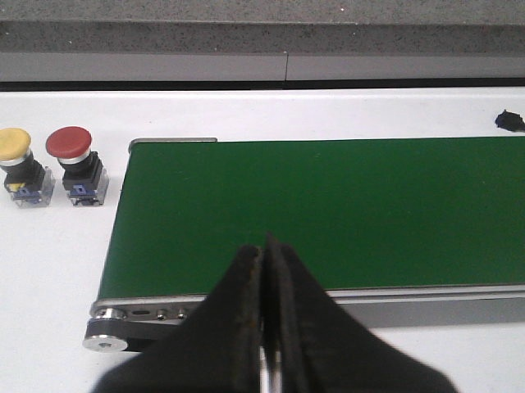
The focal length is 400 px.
Tell me how wide the red button at pixel (68, 142) is. [millimetres] Format: JSON
Answer: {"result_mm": 37}
Work out how far the red button at pixel (68, 142) is from the camera's viewpoint. [millimetres] Format: JSON
Answer: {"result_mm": 354}
How far away does the yellow button at pixel (15, 141) sit from the point where this was shot? [millimetres] Format: JSON
Answer: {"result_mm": 353}
